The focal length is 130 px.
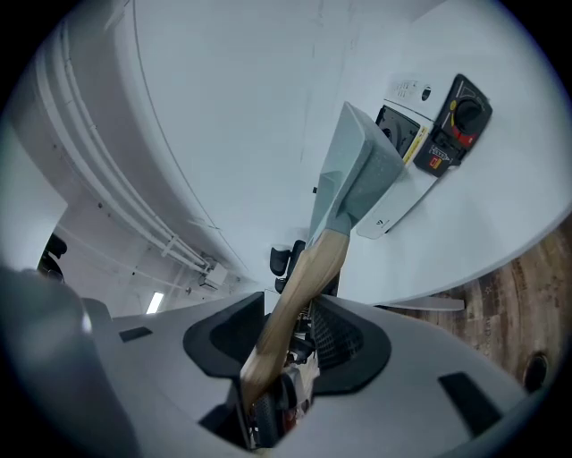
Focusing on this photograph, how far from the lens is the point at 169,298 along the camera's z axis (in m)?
2.861

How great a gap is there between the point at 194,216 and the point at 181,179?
81.5 cm

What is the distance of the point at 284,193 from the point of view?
3.170 feet

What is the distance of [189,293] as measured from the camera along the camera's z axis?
8.954 feet

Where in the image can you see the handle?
(303, 269)

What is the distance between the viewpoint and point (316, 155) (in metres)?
0.659

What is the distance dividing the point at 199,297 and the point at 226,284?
4.040ft

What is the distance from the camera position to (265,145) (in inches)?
27.32

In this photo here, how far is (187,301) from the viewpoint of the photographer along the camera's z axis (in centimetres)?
368.3

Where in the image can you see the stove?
[434, 148]

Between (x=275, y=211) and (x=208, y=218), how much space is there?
3.819ft

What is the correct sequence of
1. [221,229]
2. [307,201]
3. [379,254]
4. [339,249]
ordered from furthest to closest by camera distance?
1. [221,229]
2. [307,201]
3. [379,254]
4. [339,249]

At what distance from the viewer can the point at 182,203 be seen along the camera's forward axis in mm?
1637

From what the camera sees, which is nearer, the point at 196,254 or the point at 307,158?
the point at 307,158

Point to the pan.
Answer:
(357,171)

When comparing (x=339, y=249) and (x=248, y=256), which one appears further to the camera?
(x=248, y=256)

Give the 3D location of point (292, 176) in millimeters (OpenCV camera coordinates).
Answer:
(38, -322, 825)

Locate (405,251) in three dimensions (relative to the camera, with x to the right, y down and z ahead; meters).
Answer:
(0.228, 0.047, 0.208)

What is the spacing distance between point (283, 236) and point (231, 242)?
4.076 ft

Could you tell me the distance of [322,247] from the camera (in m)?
0.101
